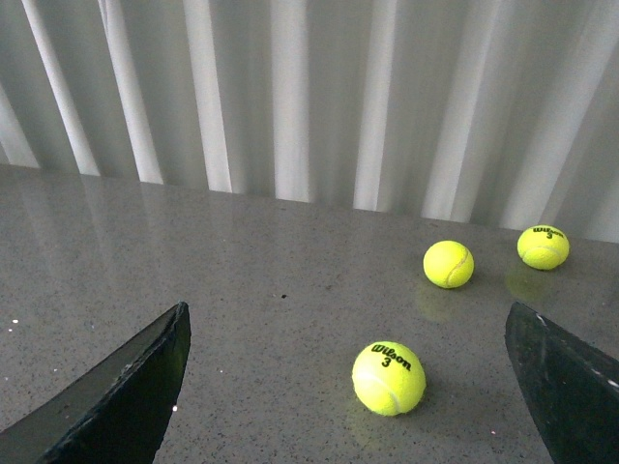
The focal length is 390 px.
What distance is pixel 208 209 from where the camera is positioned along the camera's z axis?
28.77 inches

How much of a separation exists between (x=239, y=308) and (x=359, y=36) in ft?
1.462

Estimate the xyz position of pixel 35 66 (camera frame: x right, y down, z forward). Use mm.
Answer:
(-525, -329, 734)

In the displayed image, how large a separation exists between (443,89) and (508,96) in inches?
3.84

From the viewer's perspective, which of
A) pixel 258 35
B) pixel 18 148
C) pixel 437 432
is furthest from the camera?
pixel 18 148

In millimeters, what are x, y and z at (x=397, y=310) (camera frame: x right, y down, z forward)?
(115, 95, 503)

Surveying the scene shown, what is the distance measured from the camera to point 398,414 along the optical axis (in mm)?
374

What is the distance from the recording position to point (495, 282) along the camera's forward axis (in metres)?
0.564

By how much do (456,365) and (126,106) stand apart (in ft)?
2.335

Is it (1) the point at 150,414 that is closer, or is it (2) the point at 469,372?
(1) the point at 150,414

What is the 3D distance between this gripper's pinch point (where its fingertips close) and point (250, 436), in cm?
30.2

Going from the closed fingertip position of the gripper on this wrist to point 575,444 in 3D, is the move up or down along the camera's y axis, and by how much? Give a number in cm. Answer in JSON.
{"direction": "down", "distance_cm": 2.0}

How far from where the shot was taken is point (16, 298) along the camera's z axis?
50.0 cm

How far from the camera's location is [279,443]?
346 mm

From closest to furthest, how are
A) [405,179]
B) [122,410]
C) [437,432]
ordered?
[122,410] → [437,432] → [405,179]

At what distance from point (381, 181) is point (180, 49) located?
0.419 m

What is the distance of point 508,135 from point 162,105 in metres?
0.616

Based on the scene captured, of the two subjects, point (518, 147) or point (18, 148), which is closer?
point (518, 147)

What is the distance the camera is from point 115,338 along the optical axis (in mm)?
445

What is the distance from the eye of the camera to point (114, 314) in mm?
480

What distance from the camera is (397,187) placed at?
2.331ft

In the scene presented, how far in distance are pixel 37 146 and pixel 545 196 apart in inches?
40.93

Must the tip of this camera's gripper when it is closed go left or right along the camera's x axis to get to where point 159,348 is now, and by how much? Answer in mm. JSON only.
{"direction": "left", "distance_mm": 40}

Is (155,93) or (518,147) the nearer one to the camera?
(518,147)

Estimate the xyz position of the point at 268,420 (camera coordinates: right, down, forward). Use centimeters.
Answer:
(-3.9, 17.4, 36.4)

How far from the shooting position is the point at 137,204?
73.6 cm

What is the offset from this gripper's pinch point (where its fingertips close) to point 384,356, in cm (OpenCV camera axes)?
(6.3, 9.1, 26.4)
